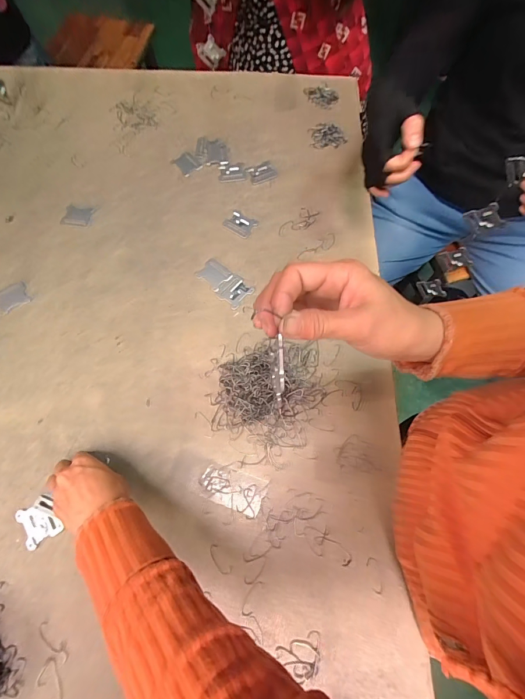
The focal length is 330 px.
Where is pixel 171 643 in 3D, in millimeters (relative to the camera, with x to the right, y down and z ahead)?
(-57, 186, 210)

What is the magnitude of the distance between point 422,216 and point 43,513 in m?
0.820

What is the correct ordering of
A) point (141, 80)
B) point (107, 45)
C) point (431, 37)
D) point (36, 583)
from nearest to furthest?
point (36, 583), point (431, 37), point (141, 80), point (107, 45)

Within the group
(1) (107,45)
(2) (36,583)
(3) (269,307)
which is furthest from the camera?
(1) (107,45)

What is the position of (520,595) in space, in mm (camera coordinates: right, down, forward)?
(123, 118, 159)

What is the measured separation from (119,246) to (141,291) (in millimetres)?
99

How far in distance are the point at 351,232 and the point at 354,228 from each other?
13mm

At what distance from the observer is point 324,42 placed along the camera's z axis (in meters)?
0.765

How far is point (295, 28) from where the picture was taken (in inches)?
28.94

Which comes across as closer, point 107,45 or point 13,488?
point 13,488

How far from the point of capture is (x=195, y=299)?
0.528 metres

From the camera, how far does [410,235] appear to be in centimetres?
71.6

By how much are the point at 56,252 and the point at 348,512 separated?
600 mm

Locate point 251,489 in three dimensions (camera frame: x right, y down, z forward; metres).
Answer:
(-0.014, 0.182, 0.433)

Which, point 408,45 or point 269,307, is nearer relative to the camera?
point 269,307

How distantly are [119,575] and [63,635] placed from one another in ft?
0.739

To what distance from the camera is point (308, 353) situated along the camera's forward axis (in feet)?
1.638

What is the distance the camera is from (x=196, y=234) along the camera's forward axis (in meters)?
0.572

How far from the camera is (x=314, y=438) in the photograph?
0.457m

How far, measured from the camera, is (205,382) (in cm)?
48.0

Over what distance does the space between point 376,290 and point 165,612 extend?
25.9 cm

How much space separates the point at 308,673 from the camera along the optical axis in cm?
36.5
